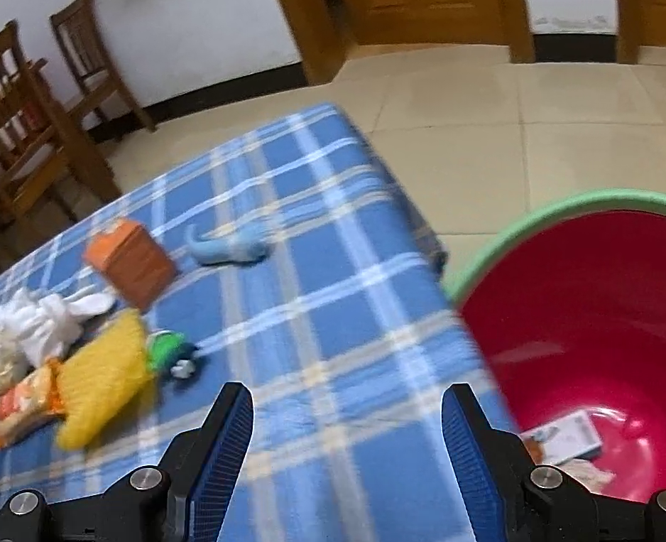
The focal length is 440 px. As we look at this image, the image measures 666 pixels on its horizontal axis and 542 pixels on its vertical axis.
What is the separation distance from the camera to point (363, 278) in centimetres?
24.7

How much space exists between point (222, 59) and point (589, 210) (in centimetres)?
202.9

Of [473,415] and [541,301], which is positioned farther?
[541,301]

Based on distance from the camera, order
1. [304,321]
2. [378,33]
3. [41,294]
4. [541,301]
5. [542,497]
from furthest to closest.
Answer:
[378,33]
[41,294]
[541,301]
[304,321]
[542,497]

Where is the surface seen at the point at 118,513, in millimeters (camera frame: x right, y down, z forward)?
(-39, 43, 63)

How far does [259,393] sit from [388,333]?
0.238 feet

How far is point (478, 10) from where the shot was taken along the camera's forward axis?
1.58 m

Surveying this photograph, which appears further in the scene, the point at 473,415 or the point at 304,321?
the point at 304,321

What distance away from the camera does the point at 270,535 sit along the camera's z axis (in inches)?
6.46

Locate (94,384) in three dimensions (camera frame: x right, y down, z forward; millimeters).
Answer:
(-143, 67, 228)

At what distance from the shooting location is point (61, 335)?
0.28 metres

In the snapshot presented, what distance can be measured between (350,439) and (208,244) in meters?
0.17

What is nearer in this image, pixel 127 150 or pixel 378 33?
pixel 378 33

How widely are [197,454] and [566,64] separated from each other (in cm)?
182.8

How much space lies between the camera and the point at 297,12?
162.5cm

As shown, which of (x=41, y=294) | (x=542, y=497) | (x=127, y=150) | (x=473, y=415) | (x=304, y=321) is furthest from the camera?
(x=127, y=150)

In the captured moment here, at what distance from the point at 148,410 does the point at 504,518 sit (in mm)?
222

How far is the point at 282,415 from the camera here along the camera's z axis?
20.4 cm

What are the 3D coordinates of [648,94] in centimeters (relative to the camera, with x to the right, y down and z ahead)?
(109.1, -62.7, 114.6)

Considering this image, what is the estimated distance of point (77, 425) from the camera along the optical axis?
0.21 metres

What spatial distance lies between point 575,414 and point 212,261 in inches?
14.34

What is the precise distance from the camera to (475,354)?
0.19 m

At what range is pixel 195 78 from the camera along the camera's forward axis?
2.00m
